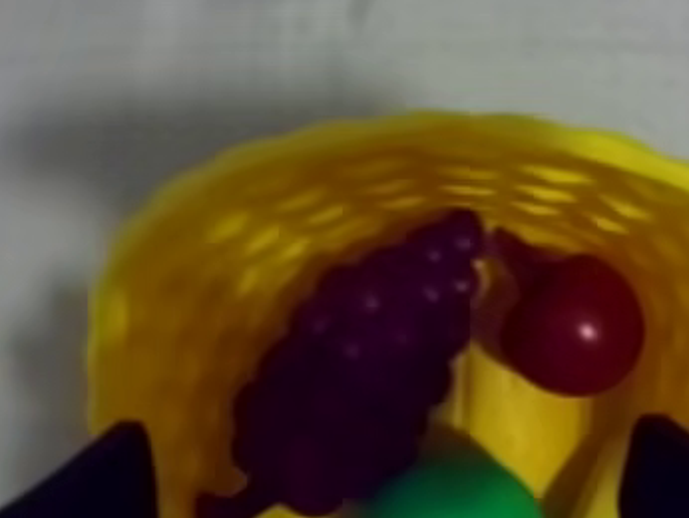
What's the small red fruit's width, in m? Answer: 0.048
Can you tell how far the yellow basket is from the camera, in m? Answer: 0.220
